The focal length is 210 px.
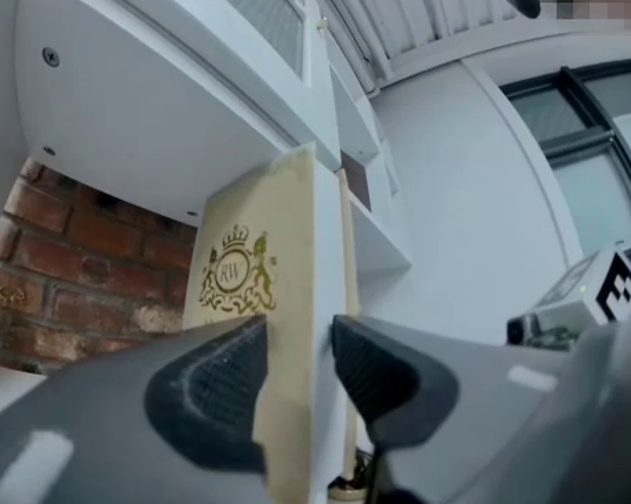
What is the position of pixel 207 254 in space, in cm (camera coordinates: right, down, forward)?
(-9.7, 0.4, 17.5)

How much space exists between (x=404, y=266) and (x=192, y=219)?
75.1cm

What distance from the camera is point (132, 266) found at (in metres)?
0.266

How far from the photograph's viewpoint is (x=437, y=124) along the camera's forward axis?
1.089m

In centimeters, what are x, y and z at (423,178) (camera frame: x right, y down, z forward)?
(63.8, -40.8, 109.2)

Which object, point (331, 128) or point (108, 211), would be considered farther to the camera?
point (108, 211)

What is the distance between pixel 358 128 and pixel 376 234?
323mm

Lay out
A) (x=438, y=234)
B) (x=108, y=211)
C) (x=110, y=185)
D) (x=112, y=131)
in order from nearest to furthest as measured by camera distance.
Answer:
1. (x=112, y=131)
2. (x=110, y=185)
3. (x=108, y=211)
4. (x=438, y=234)

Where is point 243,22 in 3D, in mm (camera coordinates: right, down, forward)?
(-49, -160, 86)

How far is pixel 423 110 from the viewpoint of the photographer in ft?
3.769

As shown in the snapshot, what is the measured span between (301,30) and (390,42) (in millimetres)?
1709

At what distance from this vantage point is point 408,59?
1.131 meters

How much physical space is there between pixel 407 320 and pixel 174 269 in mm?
796

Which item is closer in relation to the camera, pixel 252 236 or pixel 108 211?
pixel 252 236

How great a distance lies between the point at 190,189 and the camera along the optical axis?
0.613 feet

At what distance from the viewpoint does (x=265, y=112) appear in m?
0.122

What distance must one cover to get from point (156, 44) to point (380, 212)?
592 mm

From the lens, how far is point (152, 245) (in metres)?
0.296

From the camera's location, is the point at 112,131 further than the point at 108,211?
No

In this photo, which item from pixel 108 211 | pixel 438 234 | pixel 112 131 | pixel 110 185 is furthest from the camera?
pixel 438 234

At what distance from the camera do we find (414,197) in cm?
103.2

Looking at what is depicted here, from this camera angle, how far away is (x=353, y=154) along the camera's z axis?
61.7 cm

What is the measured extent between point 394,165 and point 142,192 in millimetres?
1318
